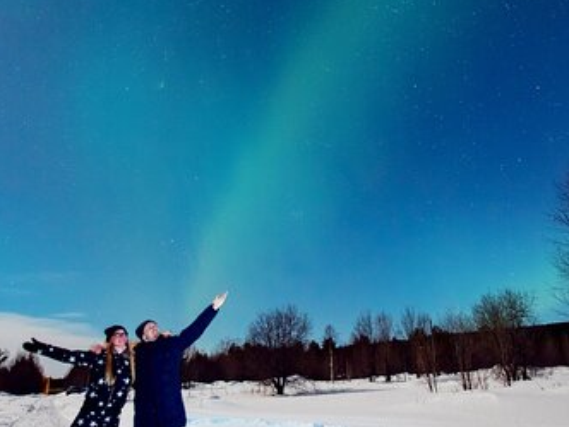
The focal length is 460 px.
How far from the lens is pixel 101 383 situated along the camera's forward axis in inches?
205

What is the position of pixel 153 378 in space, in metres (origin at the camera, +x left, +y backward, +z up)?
(1.29, -4.87, -1.58)

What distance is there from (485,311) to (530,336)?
1228 centimetres

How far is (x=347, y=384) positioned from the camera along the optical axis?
5838 centimetres

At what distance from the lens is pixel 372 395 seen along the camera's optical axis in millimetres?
34973

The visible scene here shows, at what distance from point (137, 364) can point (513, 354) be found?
37.9 m

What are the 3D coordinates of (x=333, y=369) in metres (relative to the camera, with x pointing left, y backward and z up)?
(-6.84, -67.59, -20.97)

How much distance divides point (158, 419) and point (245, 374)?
65.8 m

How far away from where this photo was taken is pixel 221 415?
69.8 feet

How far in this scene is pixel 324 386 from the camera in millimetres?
56041

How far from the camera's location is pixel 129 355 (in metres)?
5.24

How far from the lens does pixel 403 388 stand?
4396 centimetres

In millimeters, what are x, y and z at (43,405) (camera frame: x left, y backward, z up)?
(16567, -34372, -12893)

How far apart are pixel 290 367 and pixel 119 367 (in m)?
47.7

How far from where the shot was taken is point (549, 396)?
16827mm

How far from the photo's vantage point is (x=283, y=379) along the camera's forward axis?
163ft

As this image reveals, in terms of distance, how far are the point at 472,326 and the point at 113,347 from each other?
3842 cm
